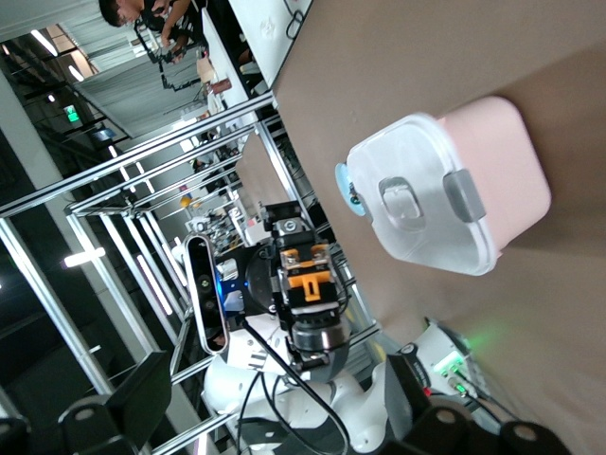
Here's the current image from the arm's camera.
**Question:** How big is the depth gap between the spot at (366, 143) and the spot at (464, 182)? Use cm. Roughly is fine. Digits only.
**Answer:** 18

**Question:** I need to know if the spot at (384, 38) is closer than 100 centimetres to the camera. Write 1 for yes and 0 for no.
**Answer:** 1

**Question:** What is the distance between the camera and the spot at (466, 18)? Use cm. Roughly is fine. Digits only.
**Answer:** 51

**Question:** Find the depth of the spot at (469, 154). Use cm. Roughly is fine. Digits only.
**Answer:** 45

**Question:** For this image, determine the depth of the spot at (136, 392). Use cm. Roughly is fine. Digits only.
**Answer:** 12

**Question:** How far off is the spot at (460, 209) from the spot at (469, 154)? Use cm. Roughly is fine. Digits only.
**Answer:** 7

